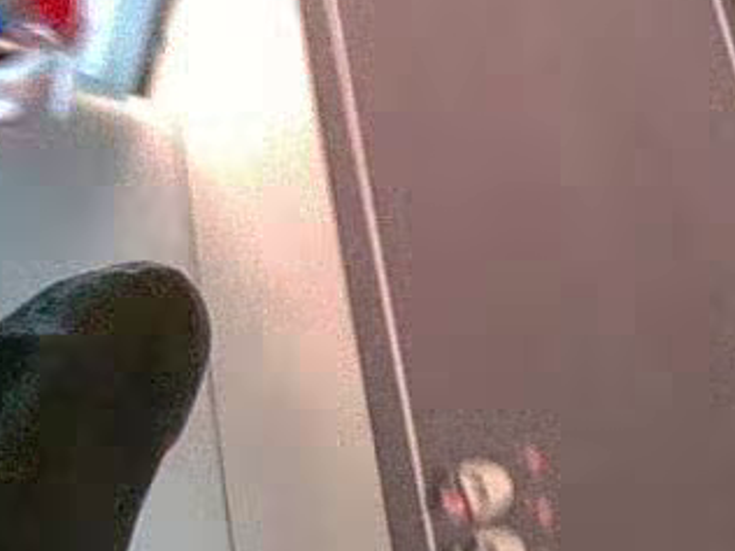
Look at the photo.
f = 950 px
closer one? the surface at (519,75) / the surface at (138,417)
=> The surface at (138,417).
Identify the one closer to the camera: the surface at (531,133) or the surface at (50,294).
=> The surface at (50,294).
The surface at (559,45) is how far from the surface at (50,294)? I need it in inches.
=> 35.1 in.
